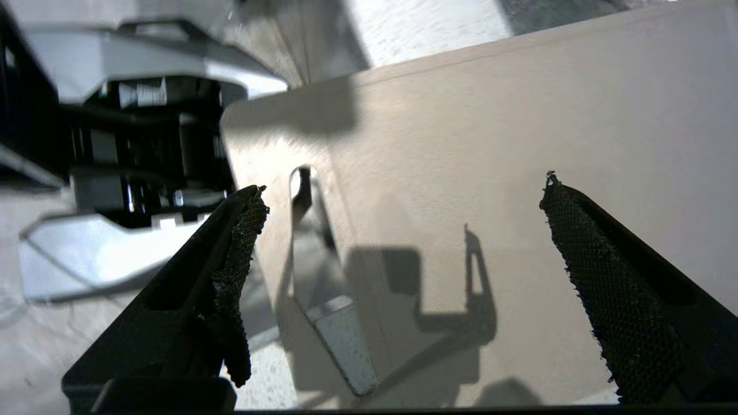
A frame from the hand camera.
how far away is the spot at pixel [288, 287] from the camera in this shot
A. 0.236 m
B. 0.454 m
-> A
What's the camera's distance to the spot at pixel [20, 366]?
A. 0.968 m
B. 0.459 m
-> A
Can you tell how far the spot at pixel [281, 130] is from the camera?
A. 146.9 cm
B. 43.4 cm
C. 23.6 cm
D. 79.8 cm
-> C
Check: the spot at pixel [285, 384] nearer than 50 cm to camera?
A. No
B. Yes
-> B
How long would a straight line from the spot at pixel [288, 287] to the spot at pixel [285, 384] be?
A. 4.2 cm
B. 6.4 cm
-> B
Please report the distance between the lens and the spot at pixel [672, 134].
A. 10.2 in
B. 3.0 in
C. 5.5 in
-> A
